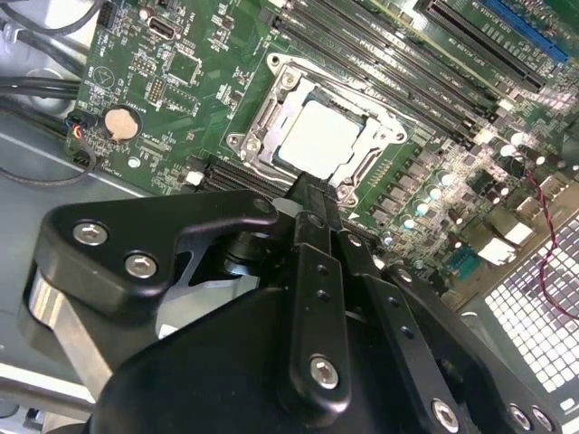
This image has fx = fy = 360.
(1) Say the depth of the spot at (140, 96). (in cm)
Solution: 22.3cm
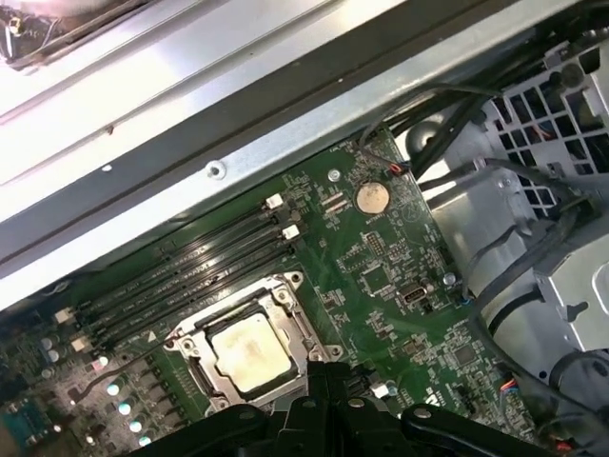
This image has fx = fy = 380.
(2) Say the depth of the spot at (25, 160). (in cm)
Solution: 26.5cm
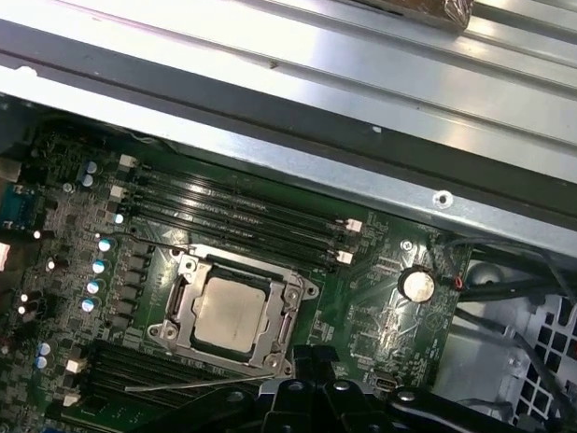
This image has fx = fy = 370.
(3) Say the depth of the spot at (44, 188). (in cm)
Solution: 25.2cm
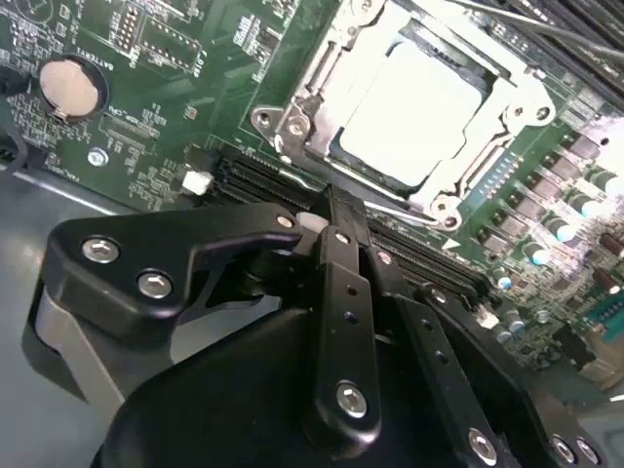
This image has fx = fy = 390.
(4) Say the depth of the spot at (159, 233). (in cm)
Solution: 8.5cm
